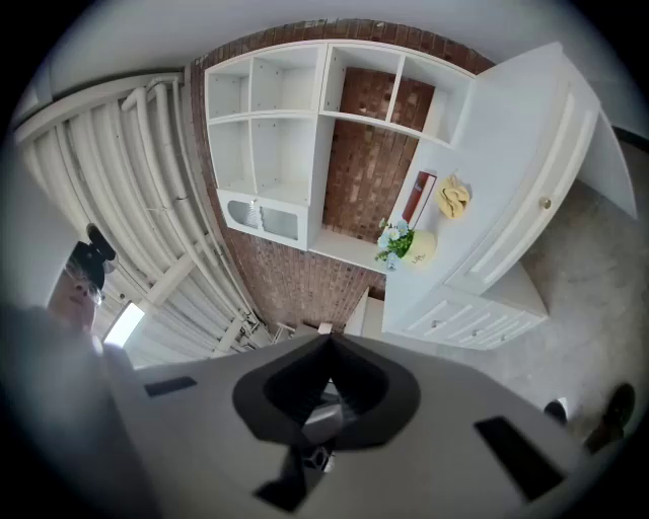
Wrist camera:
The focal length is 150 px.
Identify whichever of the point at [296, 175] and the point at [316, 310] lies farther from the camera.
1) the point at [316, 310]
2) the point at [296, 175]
1
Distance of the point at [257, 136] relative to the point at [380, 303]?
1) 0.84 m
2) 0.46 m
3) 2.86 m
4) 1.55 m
4
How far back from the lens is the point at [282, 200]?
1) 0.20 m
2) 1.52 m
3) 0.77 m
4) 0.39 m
3
